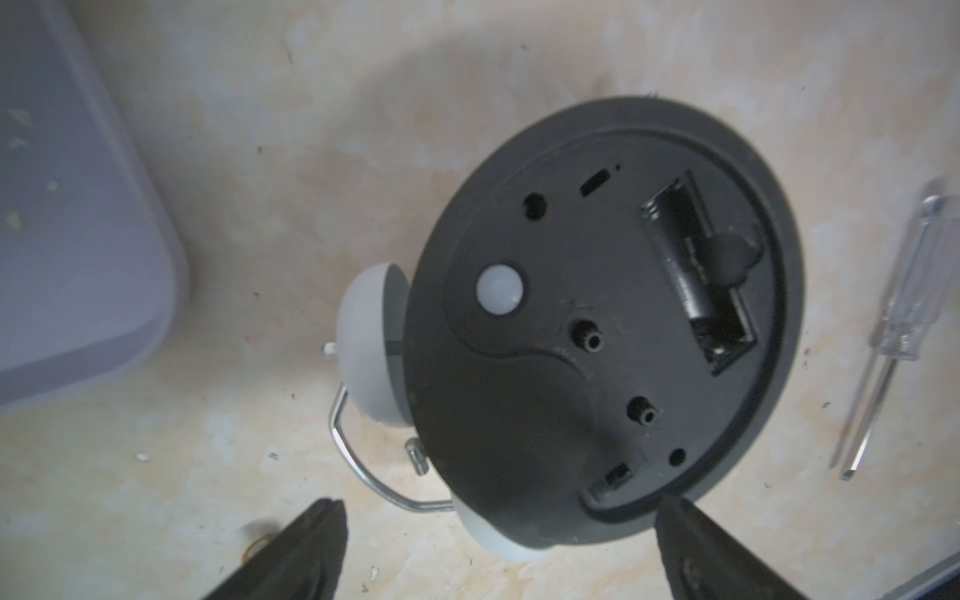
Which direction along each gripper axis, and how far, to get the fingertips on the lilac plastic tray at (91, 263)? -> left by 124 mm, up by 54 mm and forward by 38 mm
